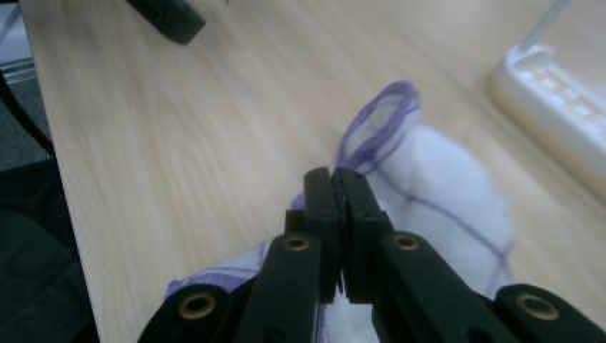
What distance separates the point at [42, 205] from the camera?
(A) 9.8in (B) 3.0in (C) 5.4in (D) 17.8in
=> (A)
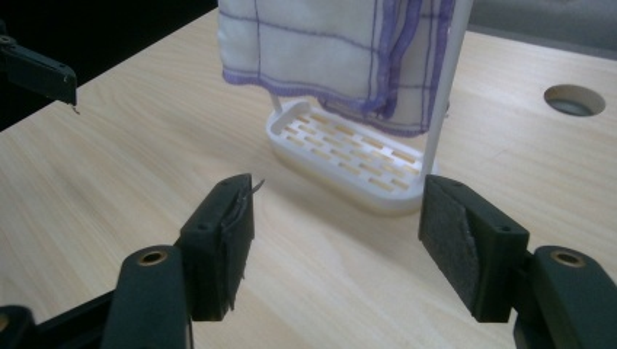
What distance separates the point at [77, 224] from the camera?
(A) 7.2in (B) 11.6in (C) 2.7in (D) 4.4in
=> (B)
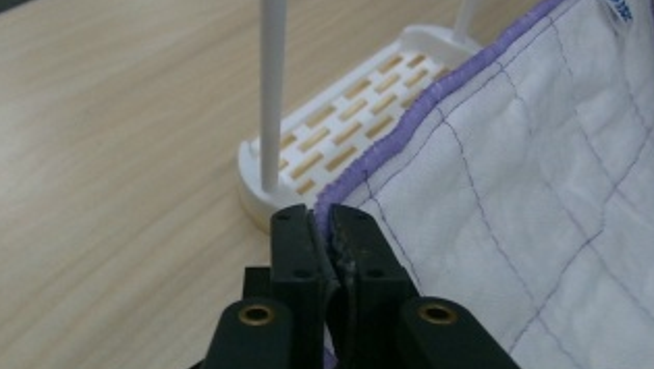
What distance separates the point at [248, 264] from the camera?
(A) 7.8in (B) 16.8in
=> (A)
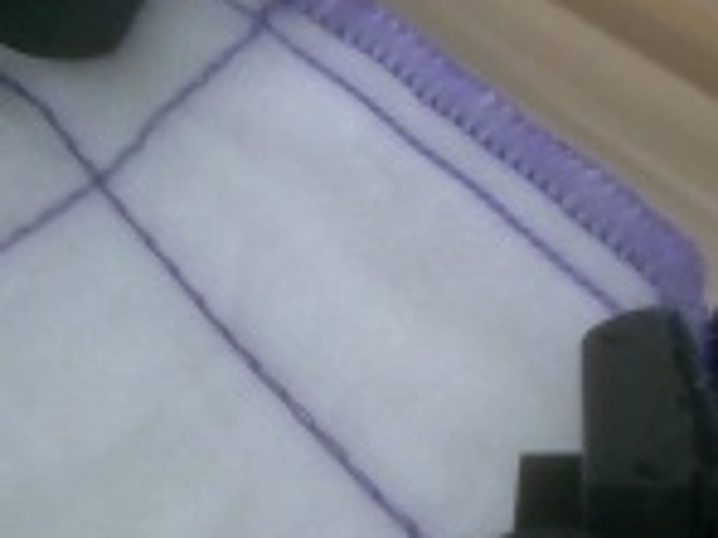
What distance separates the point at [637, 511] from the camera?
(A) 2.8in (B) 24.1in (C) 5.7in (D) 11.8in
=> (A)
